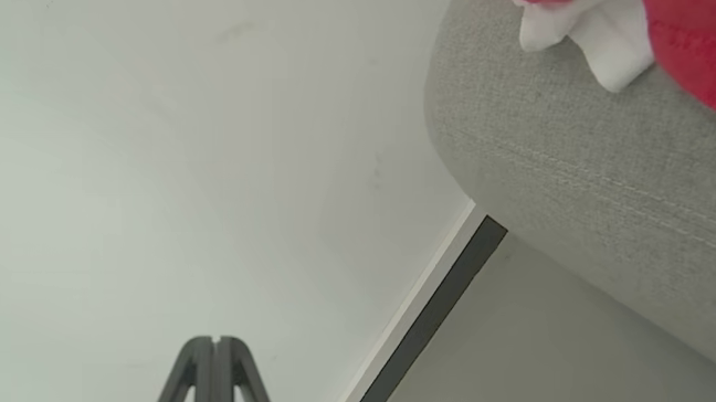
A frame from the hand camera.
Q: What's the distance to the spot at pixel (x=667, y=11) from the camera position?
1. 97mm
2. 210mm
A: 2
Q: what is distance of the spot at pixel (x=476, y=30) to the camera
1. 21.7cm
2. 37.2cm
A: 2
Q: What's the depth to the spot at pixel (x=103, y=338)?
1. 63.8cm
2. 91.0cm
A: 1
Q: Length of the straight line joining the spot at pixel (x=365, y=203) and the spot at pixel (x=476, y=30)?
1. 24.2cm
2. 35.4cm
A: 2
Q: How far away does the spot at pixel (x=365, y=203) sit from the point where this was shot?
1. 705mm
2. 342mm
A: 1
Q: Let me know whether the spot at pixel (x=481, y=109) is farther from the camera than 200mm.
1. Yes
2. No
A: 1
